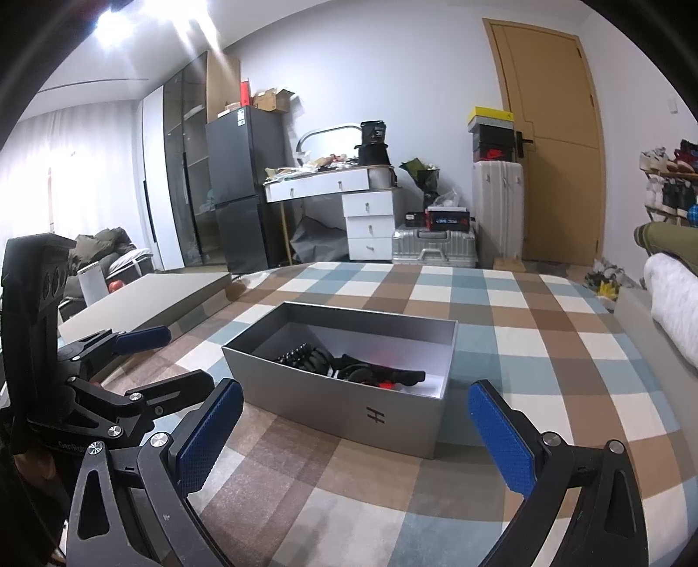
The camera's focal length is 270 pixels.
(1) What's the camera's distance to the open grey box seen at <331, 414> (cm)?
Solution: 18.0
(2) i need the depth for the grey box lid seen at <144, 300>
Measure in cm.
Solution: 40.9
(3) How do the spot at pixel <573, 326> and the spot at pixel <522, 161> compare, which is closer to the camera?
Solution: spot at pixel <573, 326>
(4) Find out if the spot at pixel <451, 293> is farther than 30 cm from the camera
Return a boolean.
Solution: true
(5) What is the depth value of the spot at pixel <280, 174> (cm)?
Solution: 182.2
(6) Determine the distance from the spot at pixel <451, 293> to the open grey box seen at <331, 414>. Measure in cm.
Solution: 30.5
